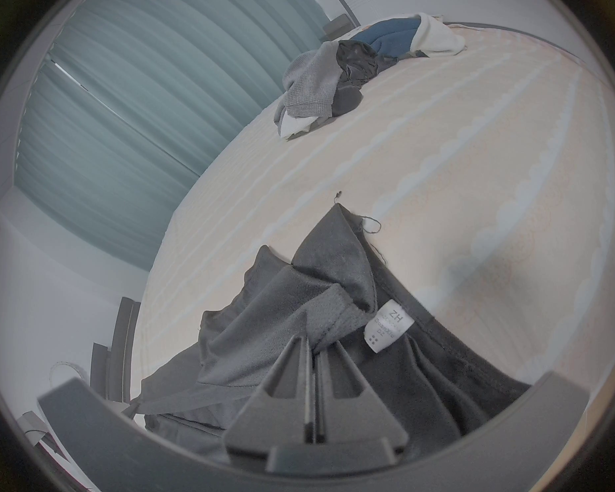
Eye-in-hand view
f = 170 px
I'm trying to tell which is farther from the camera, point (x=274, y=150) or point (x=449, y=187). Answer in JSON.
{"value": "point (x=274, y=150)"}
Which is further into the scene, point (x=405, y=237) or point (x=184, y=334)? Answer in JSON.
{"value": "point (x=184, y=334)"}
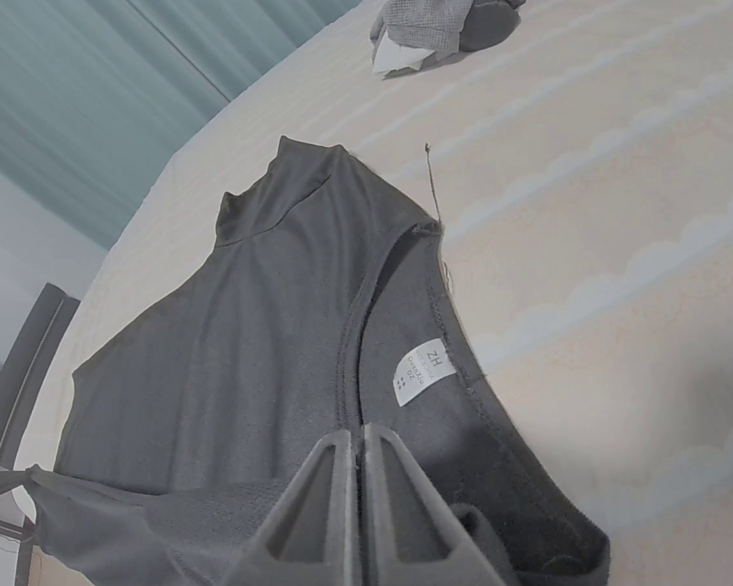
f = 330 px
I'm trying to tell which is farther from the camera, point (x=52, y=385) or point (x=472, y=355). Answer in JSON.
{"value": "point (x=52, y=385)"}
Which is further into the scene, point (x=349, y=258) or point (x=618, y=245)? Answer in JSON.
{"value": "point (x=349, y=258)"}
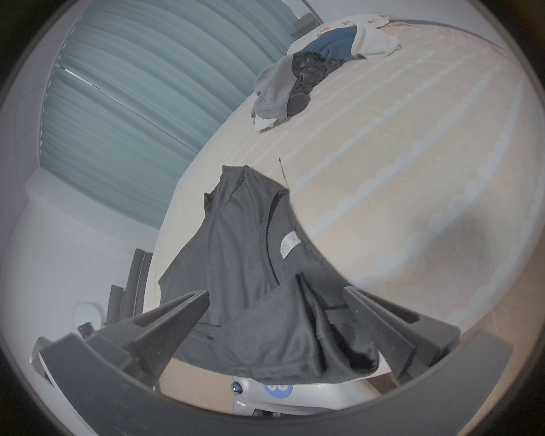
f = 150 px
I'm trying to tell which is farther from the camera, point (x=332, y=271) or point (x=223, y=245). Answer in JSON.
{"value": "point (x=223, y=245)"}
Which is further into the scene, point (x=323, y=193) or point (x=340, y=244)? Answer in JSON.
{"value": "point (x=323, y=193)"}
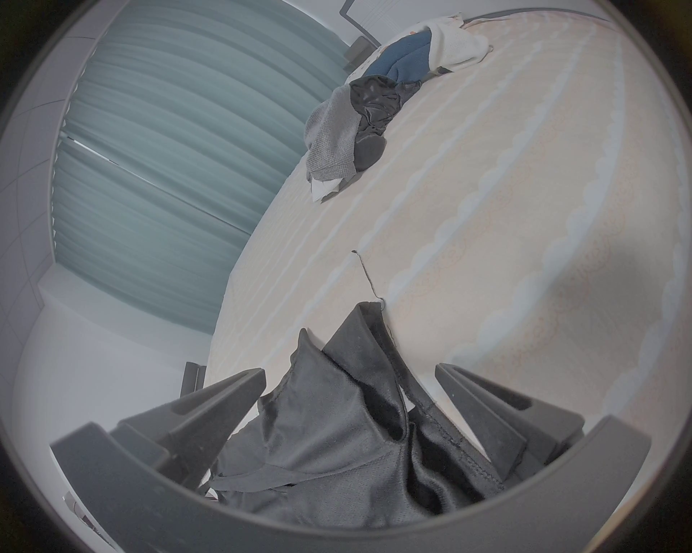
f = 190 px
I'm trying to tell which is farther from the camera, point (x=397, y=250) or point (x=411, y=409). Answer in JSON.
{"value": "point (x=397, y=250)"}
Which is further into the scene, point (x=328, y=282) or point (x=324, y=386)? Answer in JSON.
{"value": "point (x=328, y=282)"}
